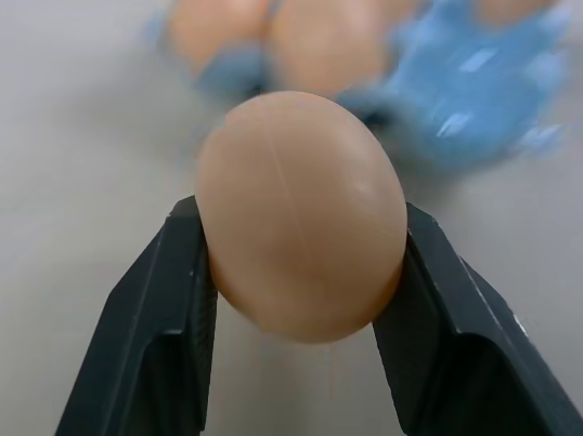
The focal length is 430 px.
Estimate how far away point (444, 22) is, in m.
0.180
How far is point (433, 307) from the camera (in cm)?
6.1
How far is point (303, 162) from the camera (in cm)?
7.0
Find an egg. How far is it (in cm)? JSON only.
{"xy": [299, 197], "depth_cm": 6.8}
